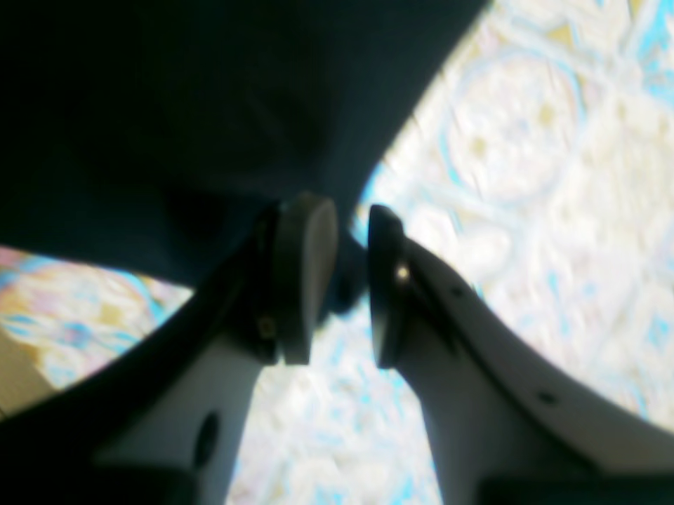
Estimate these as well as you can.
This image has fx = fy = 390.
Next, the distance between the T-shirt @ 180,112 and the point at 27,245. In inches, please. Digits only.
3.8

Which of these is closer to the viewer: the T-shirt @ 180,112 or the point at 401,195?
T-shirt @ 180,112

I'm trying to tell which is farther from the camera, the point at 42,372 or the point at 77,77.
point at 42,372

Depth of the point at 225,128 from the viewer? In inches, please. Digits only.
7.2

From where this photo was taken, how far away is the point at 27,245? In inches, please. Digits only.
7.1

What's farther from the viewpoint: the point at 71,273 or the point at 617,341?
point at 617,341

